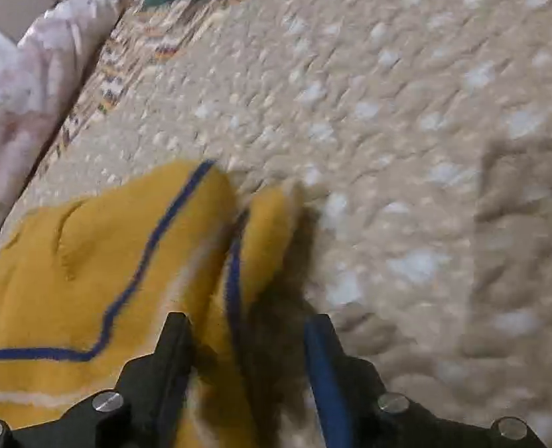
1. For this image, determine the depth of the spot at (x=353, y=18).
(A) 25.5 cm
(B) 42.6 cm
(A)
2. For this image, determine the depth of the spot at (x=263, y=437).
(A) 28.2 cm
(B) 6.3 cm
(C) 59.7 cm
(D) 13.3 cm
(D)
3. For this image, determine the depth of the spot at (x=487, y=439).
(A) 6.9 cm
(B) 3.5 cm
(A)
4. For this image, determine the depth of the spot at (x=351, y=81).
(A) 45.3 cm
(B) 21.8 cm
(B)
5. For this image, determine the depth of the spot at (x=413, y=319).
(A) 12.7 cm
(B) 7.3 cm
(A)
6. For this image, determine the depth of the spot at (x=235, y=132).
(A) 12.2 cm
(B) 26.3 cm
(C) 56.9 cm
(B)
